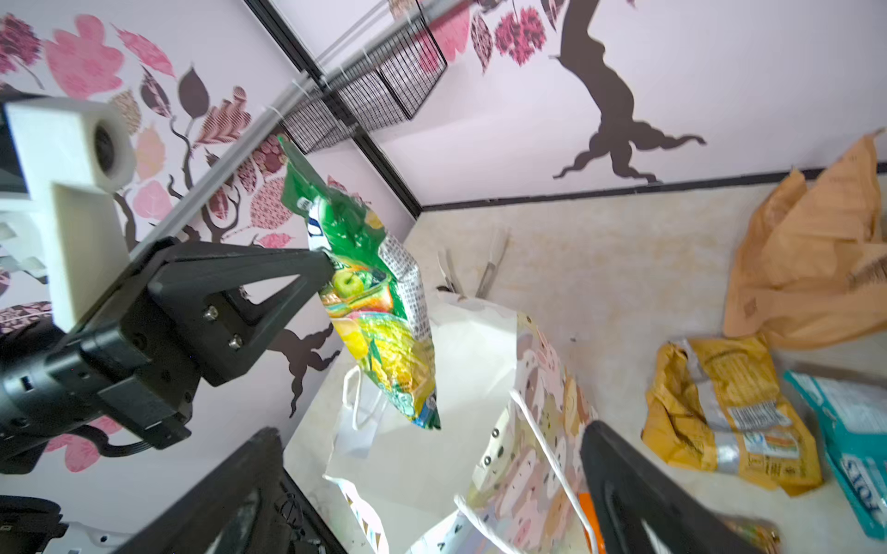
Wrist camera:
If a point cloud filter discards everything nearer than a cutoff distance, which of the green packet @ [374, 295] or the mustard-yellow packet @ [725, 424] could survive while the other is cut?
The mustard-yellow packet.
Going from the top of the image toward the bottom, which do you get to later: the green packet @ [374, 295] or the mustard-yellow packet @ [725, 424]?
The mustard-yellow packet.
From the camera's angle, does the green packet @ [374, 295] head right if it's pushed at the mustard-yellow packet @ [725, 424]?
Yes.
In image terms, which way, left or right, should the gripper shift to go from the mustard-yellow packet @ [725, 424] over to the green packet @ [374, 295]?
Left.
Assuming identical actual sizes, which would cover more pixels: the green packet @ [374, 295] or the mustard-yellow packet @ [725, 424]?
The green packet.
